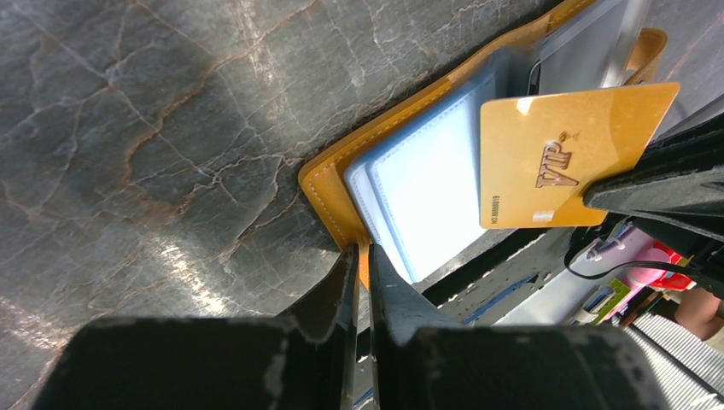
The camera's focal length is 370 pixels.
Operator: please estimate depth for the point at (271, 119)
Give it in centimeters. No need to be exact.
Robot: 10
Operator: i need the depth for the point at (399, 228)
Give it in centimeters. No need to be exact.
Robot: 14
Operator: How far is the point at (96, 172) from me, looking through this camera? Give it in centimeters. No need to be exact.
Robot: 8
